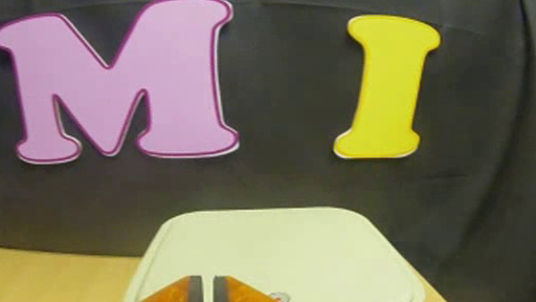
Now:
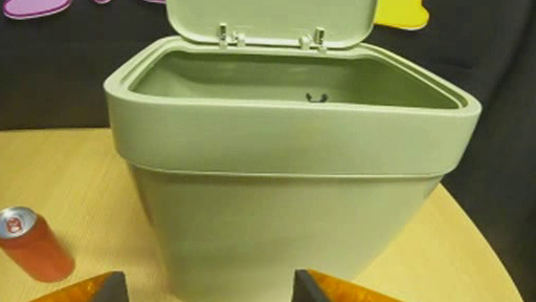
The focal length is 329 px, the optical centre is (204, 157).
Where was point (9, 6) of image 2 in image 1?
[22, 149]
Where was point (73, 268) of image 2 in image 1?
out of view
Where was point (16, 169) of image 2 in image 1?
[35, 293]
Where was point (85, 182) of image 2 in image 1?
out of view
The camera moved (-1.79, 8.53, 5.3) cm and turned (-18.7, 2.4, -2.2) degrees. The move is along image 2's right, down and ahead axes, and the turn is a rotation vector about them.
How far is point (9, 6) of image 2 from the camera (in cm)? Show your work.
Same point in image 1: (22, 149)
Lens distortion: too large to triangulate
Depth by eye ≈ 41.7 cm
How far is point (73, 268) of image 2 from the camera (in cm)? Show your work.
Same point in image 1: out of view, so can't triangulate
Depth by eye ≈ 37.6 cm
